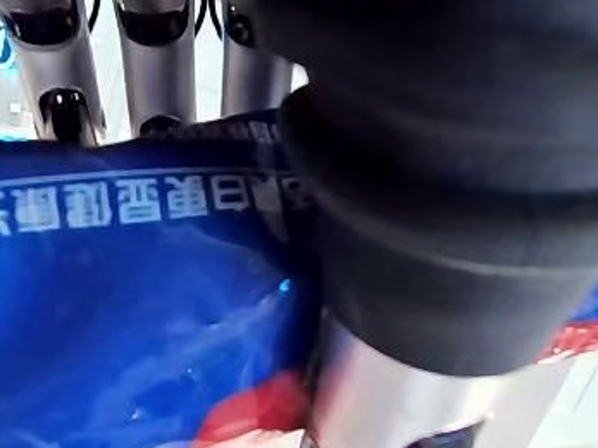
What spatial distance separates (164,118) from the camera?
0.135 meters

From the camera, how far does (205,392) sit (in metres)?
0.078

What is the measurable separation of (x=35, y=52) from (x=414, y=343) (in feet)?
0.329

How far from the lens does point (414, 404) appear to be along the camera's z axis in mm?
76

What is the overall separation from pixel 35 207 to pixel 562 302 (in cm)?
6.8

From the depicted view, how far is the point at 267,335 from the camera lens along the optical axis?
8.0 centimetres

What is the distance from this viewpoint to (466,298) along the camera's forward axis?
6.4cm

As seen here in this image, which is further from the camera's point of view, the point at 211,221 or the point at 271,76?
the point at 271,76

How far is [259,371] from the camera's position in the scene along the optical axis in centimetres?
8.1

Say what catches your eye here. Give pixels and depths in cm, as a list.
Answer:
- tube (12, 347): 6.4 cm

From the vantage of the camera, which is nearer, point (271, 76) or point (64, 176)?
point (64, 176)

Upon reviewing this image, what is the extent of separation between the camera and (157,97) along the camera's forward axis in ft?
0.427

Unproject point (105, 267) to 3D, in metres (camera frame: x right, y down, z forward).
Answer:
(-0.027, 0.006, 0.070)

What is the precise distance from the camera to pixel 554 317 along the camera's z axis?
69 millimetres

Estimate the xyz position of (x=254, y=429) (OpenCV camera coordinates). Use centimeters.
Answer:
(-0.8, 3.4, 8.7)

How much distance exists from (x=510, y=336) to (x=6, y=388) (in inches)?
2.50

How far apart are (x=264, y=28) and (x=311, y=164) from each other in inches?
0.68

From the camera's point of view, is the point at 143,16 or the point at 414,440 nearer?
the point at 414,440
